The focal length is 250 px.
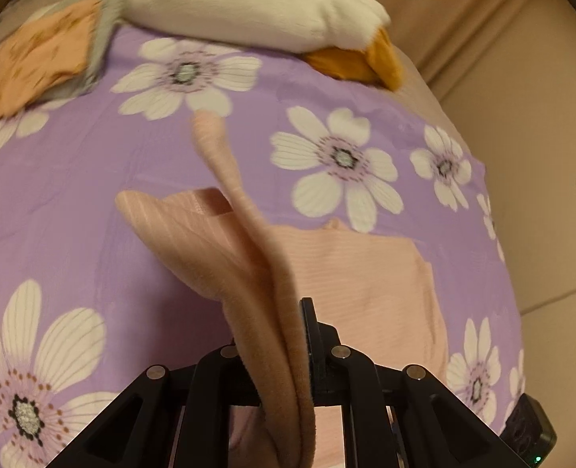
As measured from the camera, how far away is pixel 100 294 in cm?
16.2

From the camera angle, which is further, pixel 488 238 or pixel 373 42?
pixel 488 238

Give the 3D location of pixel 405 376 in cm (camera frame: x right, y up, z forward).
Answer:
(3.9, -4.6, 6.4)

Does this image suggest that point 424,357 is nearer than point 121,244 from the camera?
No

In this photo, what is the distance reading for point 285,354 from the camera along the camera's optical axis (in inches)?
2.90

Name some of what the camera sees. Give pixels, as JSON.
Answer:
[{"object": "orange patterned cloth", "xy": [38, 61]}]

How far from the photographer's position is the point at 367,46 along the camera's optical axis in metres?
0.311

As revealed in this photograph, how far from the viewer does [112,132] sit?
238mm

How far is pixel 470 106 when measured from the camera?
946 millimetres

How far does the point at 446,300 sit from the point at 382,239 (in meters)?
0.159

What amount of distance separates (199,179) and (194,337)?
0.165 m

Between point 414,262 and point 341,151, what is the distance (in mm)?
208

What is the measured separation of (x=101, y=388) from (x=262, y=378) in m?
0.174

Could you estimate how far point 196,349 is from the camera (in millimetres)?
177

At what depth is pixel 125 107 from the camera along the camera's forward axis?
0.263 m

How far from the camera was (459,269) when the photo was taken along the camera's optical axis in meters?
0.372

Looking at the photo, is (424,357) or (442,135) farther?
(442,135)

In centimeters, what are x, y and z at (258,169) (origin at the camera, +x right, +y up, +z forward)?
(-3.7, 7.9, 29.4)
